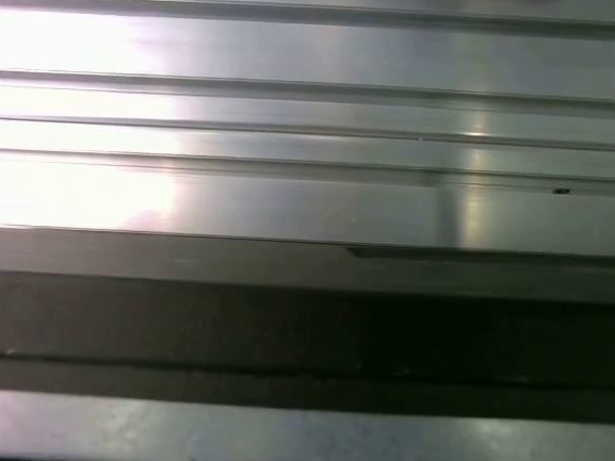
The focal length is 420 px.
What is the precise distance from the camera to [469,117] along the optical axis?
0.706 ft

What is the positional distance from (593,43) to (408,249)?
0.14 m

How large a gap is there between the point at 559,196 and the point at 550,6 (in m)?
0.10

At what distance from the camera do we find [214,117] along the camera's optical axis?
22.0 centimetres

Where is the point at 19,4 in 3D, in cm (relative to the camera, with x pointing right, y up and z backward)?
(-14.8, 11.6, -21.9)

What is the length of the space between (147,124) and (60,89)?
0.05 m

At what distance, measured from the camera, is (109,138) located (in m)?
0.22

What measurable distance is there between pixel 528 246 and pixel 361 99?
0.387 ft

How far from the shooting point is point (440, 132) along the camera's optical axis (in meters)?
0.22

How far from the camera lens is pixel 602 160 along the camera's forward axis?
21.5 centimetres

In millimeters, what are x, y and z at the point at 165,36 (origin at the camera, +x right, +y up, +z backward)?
(-73, 99, -217)

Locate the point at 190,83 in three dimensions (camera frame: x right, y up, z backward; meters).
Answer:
(-0.060, 0.076, -0.219)

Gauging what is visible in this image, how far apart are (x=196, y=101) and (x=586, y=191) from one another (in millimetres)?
210

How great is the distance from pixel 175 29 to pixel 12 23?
0.08m

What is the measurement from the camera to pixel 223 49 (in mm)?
217

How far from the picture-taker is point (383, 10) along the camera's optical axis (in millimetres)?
214

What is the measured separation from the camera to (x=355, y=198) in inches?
8.77

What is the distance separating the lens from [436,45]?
0.700 ft
